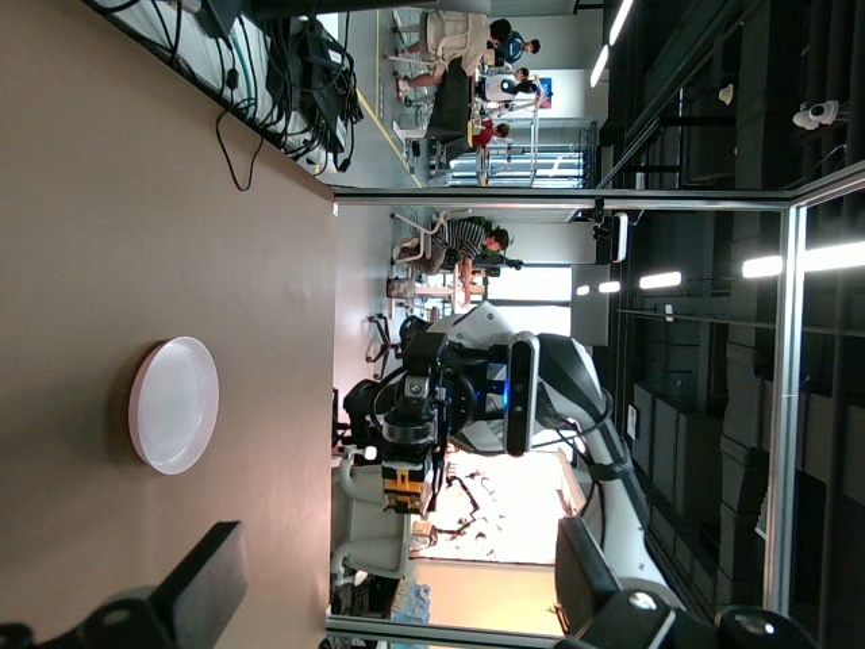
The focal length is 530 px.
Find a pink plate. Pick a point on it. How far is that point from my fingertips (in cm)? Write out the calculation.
Where the fingertips would meet: pixel (403, 528), depth ≈ 16.4 cm
Pink plate: pixel (173, 403), depth ≈ 72.5 cm
Ahead = object depth − fingertip depth = 72.5 − 16.4 = 56.1 cm
Right of the fingertips ≈ -35.6 cm
Down from the fingertips ≈ 4.0 cm
Total distance = √(ahead² + right² + down²) = √(56.1² + (-35.6)² + 4.0²) = 66.6 cm
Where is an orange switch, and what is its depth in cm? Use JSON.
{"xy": [407, 482], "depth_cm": 49.3}
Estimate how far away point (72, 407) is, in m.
0.56
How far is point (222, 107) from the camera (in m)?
0.85
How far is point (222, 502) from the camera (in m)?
0.88
